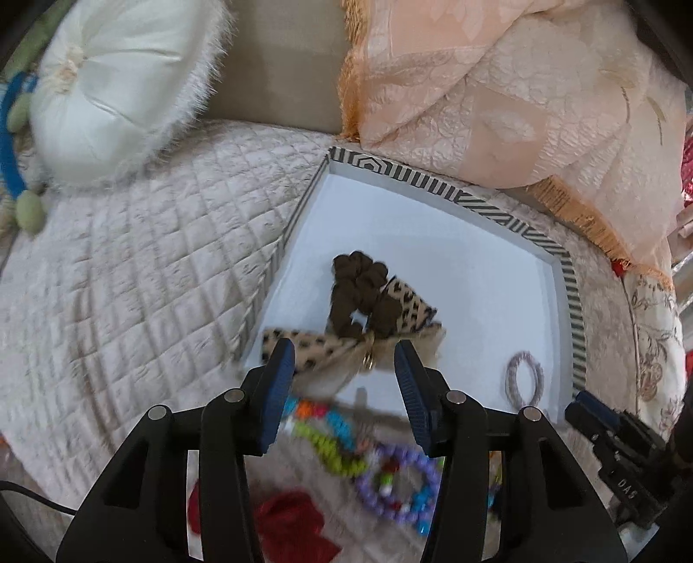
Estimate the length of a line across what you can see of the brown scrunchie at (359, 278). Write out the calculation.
Actual span: about 4.7 cm
Opposite edges: (332, 293), (393, 297)
Span in pixels = sqrt((393 - 332)^2 + (297 - 293)^2) = 61 px
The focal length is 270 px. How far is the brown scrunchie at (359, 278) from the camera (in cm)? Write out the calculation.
Distance from the camera = focal length * actual span / span in pixels = 270 * 4.7 / 61 = 20.8 cm
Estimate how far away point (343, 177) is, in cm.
27.9
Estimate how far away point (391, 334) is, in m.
0.19
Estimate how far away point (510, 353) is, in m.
0.22
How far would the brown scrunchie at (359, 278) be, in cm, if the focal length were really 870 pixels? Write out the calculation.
Distance from the camera = focal length * actual span / span in pixels = 870 * 4.7 / 61 = 67.0 cm
